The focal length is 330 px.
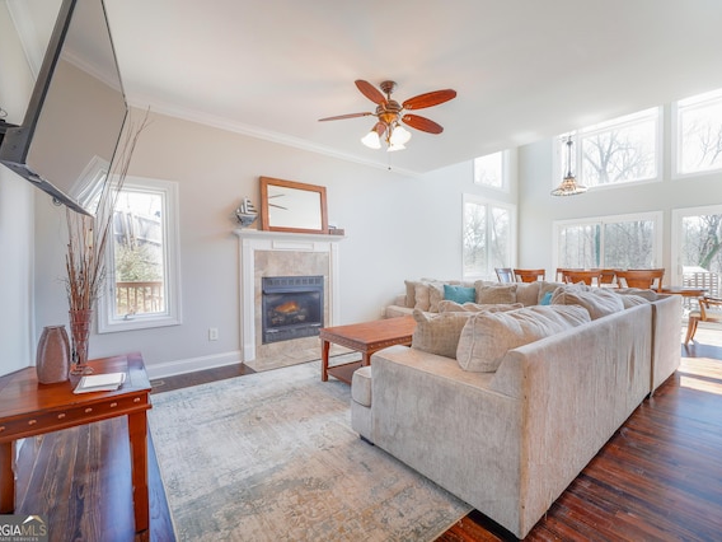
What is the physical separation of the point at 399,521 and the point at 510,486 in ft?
1.68

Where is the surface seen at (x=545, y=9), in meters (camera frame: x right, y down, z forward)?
(1.15, -1.61, 2.00)

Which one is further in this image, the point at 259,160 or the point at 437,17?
the point at 259,160

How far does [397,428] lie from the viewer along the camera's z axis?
180 cm

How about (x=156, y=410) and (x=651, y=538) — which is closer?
(x=651, y=538)

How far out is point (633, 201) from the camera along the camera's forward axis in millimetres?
5940

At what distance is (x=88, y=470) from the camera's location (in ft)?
6.28

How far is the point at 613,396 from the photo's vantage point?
1.96 m

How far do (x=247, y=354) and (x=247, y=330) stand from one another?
27 cm

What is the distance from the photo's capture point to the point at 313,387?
10.0ft

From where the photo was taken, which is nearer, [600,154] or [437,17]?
[437,17]

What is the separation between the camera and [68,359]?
62.5 inches

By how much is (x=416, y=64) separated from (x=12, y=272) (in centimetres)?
310

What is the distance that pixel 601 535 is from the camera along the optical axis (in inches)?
52.9

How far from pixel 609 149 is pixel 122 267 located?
26.7 ft

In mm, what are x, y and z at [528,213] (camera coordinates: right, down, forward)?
(3870, -1339, 7478)

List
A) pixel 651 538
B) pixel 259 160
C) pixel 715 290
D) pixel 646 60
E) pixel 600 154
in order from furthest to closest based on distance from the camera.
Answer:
1. pixel 600 154
2. pixel 715 290
3. pixel 259 160
4. pixel 646 60
5. pixel 651 538

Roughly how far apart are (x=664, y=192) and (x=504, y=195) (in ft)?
8.97

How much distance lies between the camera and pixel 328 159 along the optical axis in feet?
15.1

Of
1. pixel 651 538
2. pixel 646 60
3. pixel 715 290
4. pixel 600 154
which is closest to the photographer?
pixel 651 538

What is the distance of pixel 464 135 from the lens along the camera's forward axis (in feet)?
13.1

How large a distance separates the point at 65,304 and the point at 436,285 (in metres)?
4.14

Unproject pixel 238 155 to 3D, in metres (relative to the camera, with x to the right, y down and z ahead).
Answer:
(-1.39, -1.31, 3.82)
